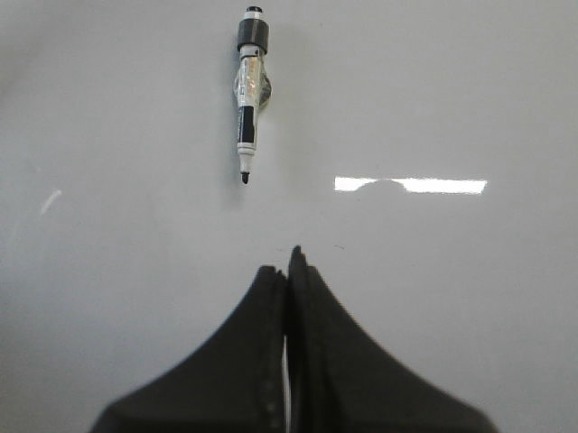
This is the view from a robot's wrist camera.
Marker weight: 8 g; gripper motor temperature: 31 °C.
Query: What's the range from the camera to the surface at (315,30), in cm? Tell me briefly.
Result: The camera depth at the surface at (315,30) is 36.0cm.
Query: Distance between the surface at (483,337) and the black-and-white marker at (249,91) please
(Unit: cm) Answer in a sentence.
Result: The distance of the surface at (483,337) from the black-and-white marker at (249,91) is about 26.0cm.
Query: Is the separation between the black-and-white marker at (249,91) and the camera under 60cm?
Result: yes
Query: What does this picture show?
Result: A black-and-white marker on a pale, shiny surface, with a dark gripper coming in from the bottom of the view.
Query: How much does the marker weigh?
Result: 8 g
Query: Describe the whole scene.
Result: A white marker with black parts lies on a plain, pale grey surface, its tip pointing toward the gripper, with a small rounded thing partly hidden behind it. A bright strip of reflected light shows to the right. The dark gripper reaches in from the bottom edge, with its reflection faintly visible on the glossy surface.
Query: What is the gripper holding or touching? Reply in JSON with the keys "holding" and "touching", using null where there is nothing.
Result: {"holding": null, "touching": null}
